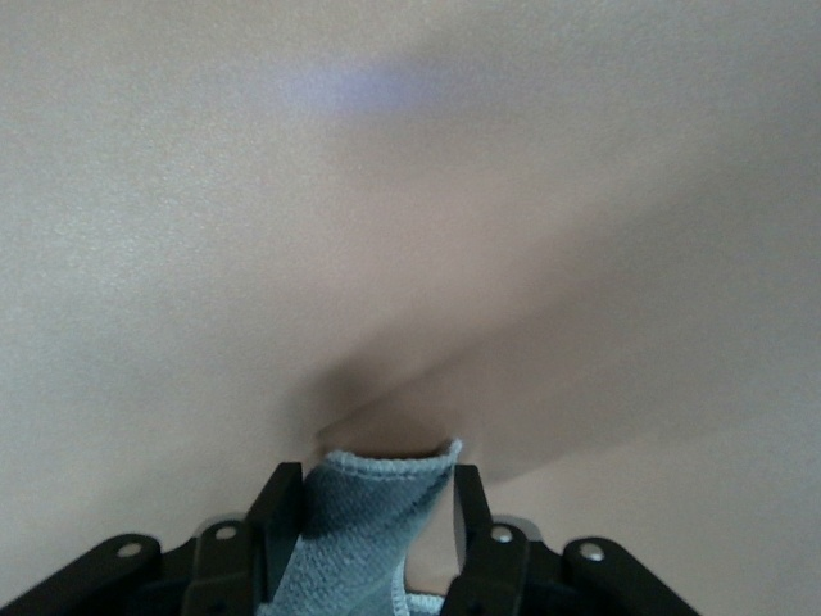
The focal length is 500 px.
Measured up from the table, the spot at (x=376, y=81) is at 0.0 centimeters.
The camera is 14.1 centimeters above the table.
